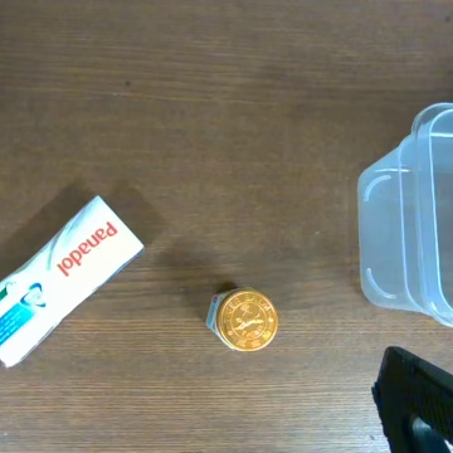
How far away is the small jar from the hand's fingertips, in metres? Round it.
0.17
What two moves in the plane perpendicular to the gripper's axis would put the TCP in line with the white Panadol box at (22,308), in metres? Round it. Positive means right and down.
[-0.11, 0.10]
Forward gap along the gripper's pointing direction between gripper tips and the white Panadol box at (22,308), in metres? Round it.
0.15
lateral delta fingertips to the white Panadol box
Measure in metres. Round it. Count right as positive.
-0.11
